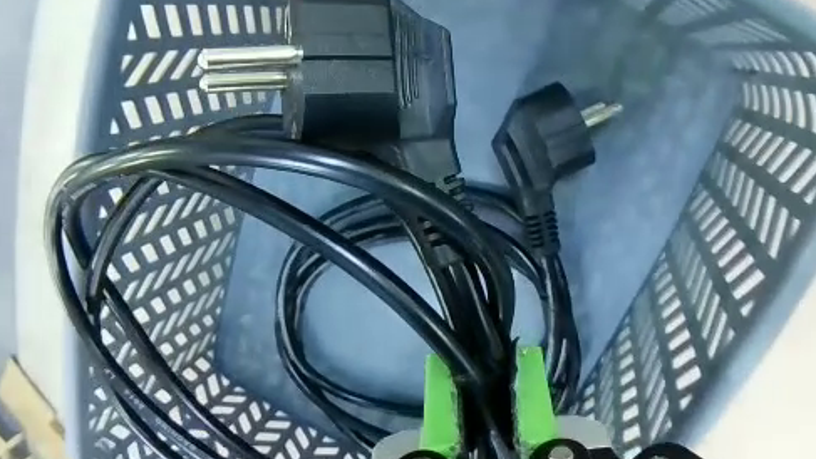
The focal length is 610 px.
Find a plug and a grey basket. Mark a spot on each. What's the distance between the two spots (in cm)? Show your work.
Plug: pixel (543, 144), depth ≈ 22.8 cm
Grey basket: pixel (704, 220), depth ≈ 21.8 cm
Gap in the image plane ≈ 7.0 cm
Depth gap = 22.8 − 21.8 = 1.0 cm
Distance = √(gap in the image plane² + depth gap²) = √(7.0² + 1.0²) = 7.1 cm
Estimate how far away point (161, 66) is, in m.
0.207
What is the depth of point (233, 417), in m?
0.345
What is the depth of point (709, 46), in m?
0.216
